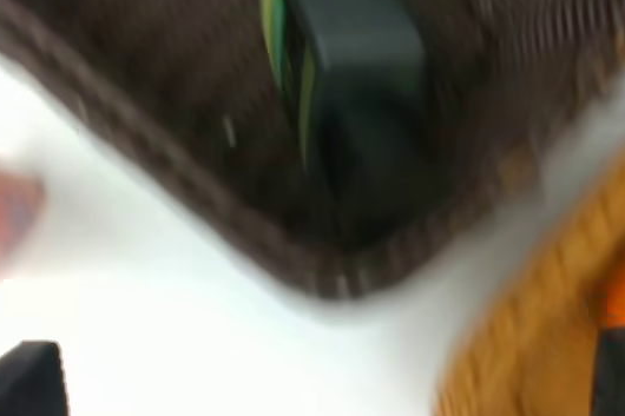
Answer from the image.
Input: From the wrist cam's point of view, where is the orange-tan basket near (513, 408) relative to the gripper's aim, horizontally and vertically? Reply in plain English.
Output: Aligning the claw with the orange-tan basket in the gripper frame takes 8.1 cm right and 11.8 cm down.
